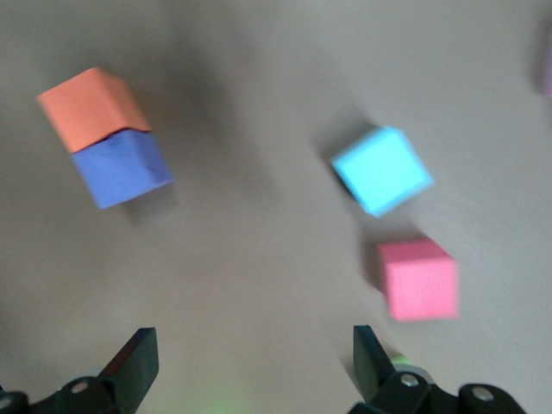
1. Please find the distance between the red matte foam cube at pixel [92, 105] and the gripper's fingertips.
About 0.268 metres
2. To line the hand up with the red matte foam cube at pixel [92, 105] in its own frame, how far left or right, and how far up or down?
Left: 0.161 metres, then up: 0.138 metres
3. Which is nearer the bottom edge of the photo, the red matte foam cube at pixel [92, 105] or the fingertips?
The fingertips
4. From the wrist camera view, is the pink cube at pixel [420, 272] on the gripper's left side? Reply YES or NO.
NO
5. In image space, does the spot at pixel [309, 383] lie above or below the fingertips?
Below
